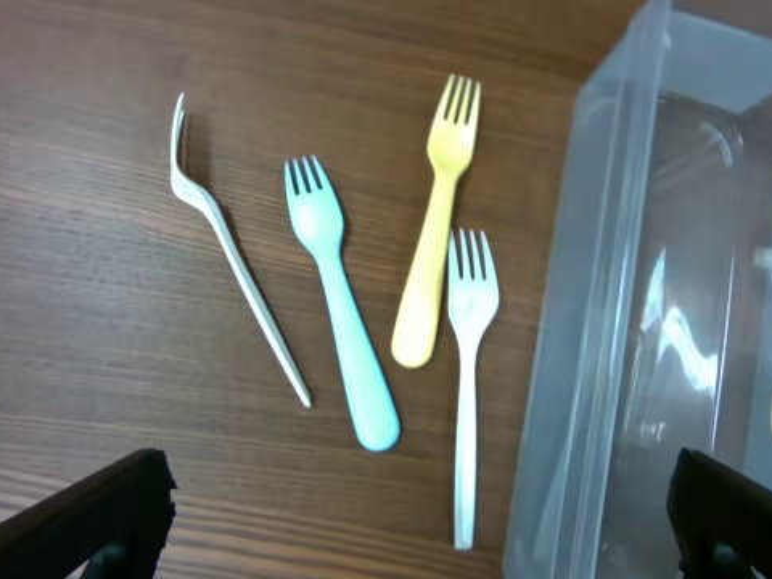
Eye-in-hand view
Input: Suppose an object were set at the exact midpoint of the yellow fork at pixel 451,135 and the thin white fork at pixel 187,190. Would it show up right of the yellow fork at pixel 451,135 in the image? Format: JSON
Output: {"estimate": "no"}
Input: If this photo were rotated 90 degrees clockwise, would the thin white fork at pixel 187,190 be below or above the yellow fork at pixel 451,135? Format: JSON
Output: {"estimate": "above"}
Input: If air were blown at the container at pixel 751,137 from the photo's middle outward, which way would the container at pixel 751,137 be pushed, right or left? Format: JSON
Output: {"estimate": "right"}
